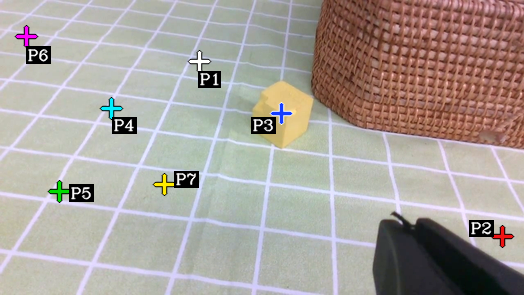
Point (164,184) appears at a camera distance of 26.9 centimeters.
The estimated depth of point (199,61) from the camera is 38.8 centimeters.
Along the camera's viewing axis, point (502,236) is 26.4 centimeters out.
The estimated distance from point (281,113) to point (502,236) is 18.1 centimeters.
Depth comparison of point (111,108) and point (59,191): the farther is point (111,108).
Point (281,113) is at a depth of 28.5 centimeters.
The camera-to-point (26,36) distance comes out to 38.6 centimeters.
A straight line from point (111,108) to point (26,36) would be 15.5 centimeters long.
